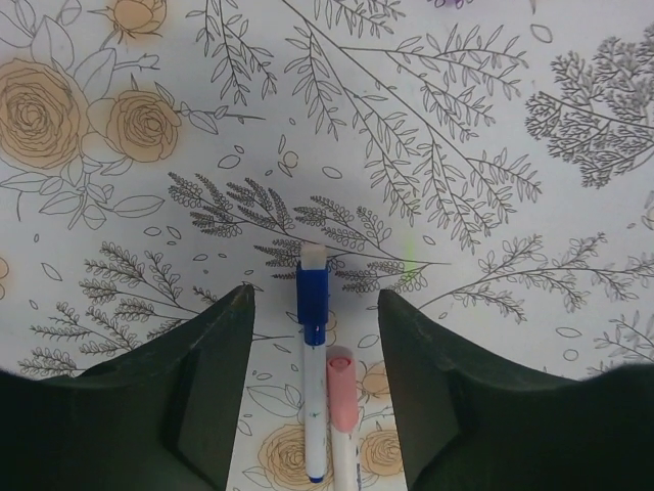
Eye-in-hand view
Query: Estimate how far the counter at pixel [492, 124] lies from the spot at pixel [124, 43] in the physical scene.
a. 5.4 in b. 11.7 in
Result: a
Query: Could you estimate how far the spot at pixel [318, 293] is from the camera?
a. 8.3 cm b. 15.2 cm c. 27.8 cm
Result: b
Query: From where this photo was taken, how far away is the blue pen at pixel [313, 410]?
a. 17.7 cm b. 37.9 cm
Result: a
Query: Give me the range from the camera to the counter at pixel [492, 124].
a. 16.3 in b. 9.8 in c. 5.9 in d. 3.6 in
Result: c
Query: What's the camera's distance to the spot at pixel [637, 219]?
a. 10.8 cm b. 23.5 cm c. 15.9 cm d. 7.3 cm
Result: c
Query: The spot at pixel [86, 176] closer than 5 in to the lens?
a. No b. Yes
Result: a
